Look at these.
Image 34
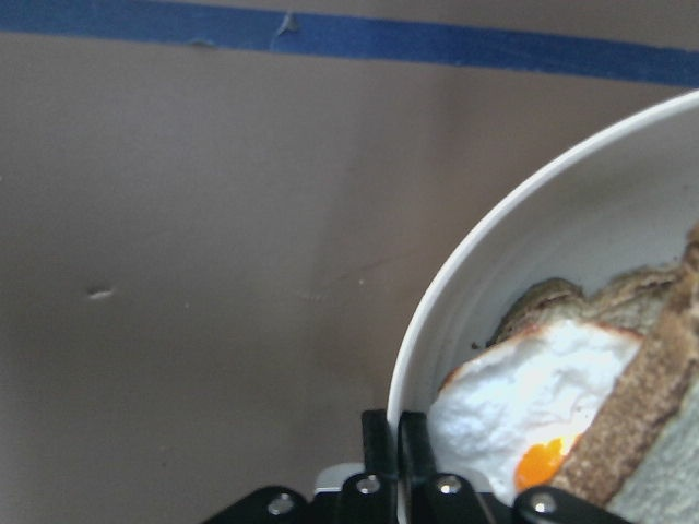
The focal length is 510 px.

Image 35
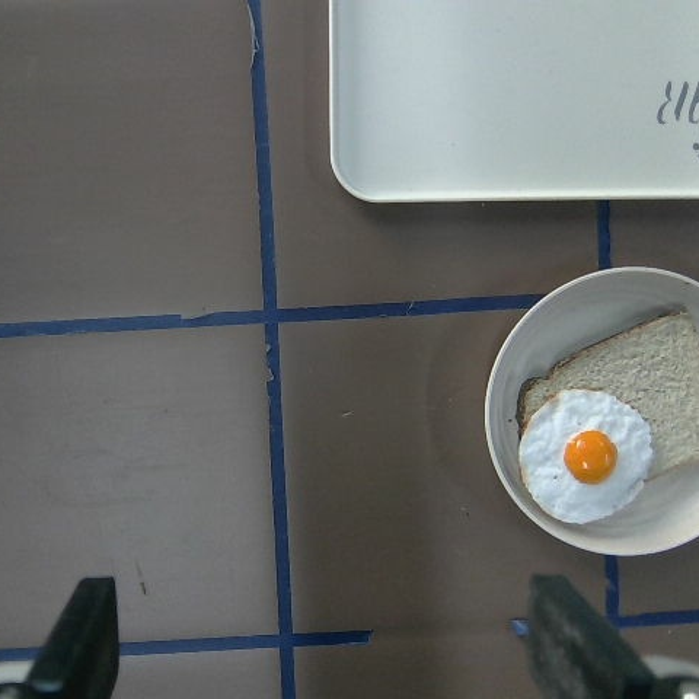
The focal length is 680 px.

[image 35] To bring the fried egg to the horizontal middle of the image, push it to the left.
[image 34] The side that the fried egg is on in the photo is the right.
